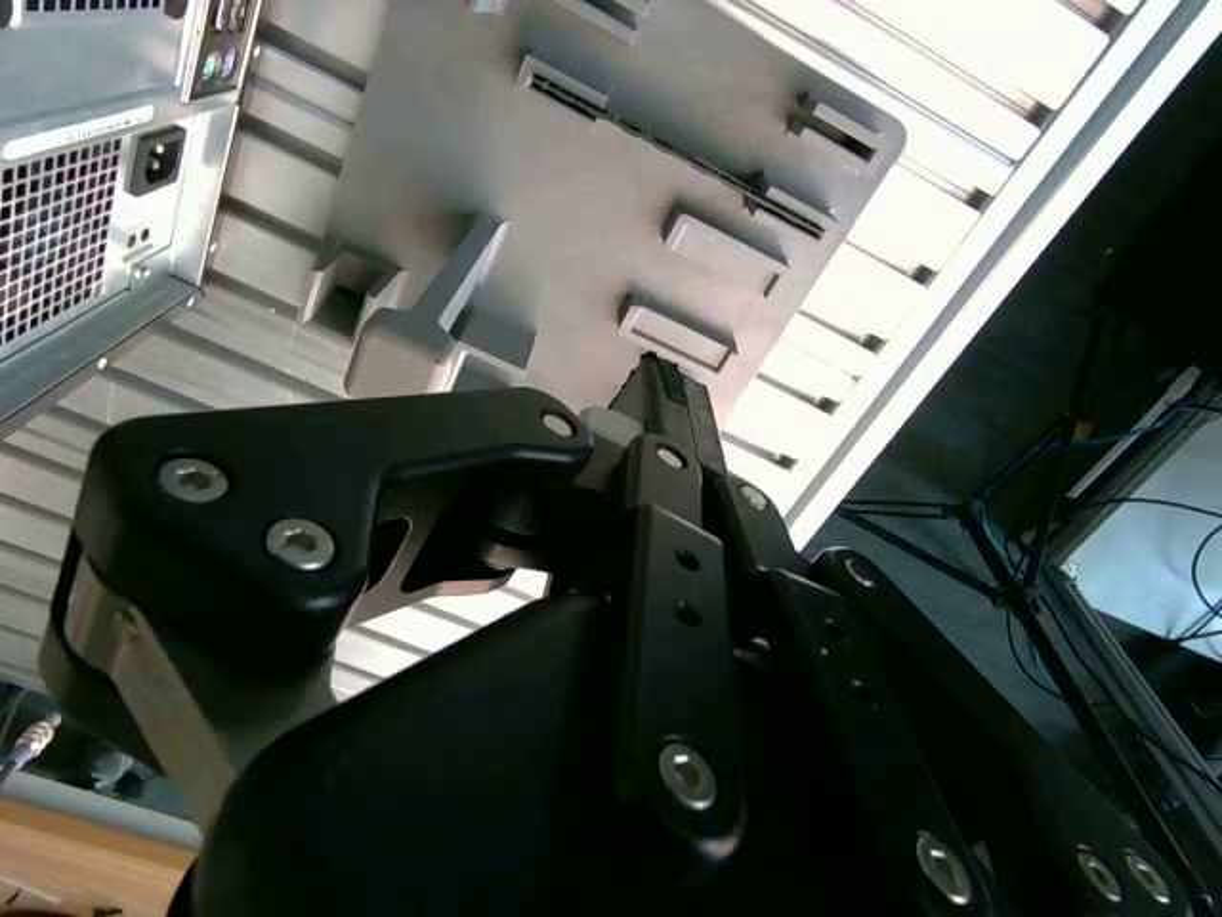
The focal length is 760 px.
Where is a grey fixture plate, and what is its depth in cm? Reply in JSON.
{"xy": [455, 142], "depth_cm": 33.1}
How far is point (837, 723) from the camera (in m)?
0.080
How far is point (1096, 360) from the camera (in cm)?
121.8
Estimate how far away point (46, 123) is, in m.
0.212
